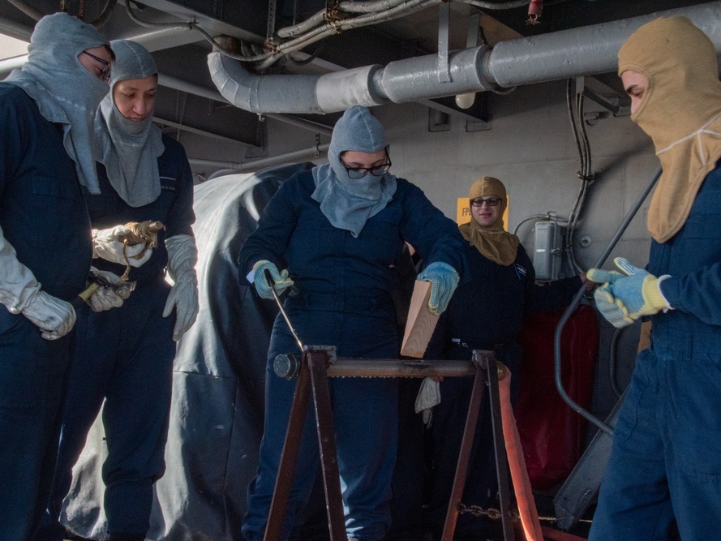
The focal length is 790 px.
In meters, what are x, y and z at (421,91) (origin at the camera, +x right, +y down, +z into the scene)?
(0.28, -0.82, 3.62)

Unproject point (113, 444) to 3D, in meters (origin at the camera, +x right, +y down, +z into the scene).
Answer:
(-0.76, 0.54, 2.44)

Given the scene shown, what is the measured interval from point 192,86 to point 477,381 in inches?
125

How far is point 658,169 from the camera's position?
2.86m

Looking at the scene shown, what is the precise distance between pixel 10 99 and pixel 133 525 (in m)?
1.30

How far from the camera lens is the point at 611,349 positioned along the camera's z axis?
395cm

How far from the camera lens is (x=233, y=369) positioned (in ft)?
10.4

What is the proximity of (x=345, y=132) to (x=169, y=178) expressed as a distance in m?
0.60

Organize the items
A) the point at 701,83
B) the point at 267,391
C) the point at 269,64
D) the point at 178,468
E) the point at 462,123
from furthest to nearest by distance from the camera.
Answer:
the point at 462,123 > the point at 269,64 > the point at 178,468 > the point at 267,391 > the point at 701,83

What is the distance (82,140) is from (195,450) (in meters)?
1.44

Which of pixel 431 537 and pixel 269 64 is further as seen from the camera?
pixel 269 64

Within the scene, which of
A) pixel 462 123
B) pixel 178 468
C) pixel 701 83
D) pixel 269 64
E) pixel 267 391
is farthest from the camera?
pixel 462 123

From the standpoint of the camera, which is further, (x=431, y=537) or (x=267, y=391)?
(x=431, y=537)

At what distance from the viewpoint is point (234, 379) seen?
317 centimetres

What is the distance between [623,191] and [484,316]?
122cm

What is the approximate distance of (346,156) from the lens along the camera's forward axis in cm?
259

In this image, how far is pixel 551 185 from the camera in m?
4.35

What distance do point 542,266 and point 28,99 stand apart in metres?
2.79

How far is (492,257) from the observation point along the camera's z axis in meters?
3.52

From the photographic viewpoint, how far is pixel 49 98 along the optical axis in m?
2.10

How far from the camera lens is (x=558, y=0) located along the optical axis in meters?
3.75

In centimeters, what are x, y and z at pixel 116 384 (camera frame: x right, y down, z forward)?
(-75, 35, 244)

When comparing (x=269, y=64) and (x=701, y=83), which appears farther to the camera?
(x=269, y=64)
